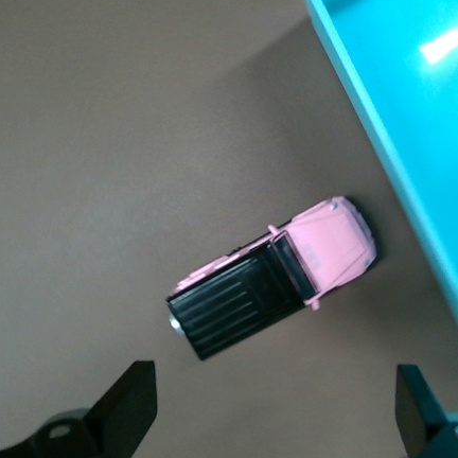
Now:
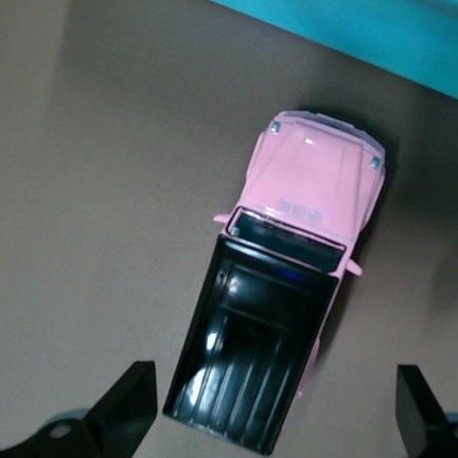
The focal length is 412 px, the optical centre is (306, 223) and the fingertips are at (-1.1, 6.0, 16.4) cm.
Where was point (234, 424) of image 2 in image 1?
[197, 334]
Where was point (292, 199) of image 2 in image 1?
[313, 247]
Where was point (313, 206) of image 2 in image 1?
[321, 258]
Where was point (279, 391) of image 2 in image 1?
[234, 335]
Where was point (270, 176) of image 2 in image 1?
[312, 228]
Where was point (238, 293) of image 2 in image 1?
[252, 272]
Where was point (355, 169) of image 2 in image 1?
[354, 258]
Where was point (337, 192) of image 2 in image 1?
[337, 262]
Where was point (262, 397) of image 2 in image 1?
[224, 331]
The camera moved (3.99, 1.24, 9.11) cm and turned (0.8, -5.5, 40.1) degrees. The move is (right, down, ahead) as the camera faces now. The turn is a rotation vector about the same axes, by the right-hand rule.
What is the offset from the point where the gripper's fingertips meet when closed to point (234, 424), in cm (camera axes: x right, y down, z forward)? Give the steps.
In image 1: (197, 334)
Lens distortion: small
Without the rotation = (197, 334) rotated by (-0.8, 5.5, -40.1) degrees = (333, 369)
Parallax in x = 333 - 234 = 99 px
Pixels from centre = 333 - 306 = 27 px
Depth = (focal length · move right - pixels from centre · move ahead) / parallax = (412 · 3.99 - 27 · 9.11) / 99 = (1643.88 - 245.97) / 99 = 1397.91 / 99 = 14.1 cm
Right of the camera = (x - centre x) · depth / focal length = (234 - 306) · 14.1 / 412 = -2.5 cm
Down from the camera = (y - centre y) · depth / focal length = (424 - 223) · 14.1 / 412 = 6.9 cm
From the fingertips = (right, down, depth) - fingertips = (-2.5, 6.9, 14.1) - (-1.1, 6.0, 16.4) = (-1.4, 0.9, -2.3) cm
Between the fingers? yes
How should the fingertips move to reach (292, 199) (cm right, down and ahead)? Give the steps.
In image 1: (313, 247)
Lens distortion: small
Without the rotation = (313, 247) rotated by (-0.8, 5.5, -40.1) degrees = (366, 229)
Parallax in x = 366 - 292 = 74 px
Pixels from centre = 366 - 306 = 60 px
Depth = (focal length · move right - pixels from centre · move ahead) / parallax = (412 · 3.99 - 60 · 9.11) / 74 = (1643.88 - 546.6) / 74 = 1097.28 / 74 = 14.8 cm
Right of the camera = (x - centre x) · depth / focal length = (292 - 306) · 14.8 / 412 = -0.5 cm
Down from the camera = (y - centre y) · depth / focal length = (199 - 223) · 14.8 / 412 = -0.9 cm
From the fingertips = (right, down, depth) - fingertips = (-0.5, -0.9, 14.8) - (-1.1, 6.0, 16.4) = (0.6, -6.9, -1.6) cm
Between the fingers? no
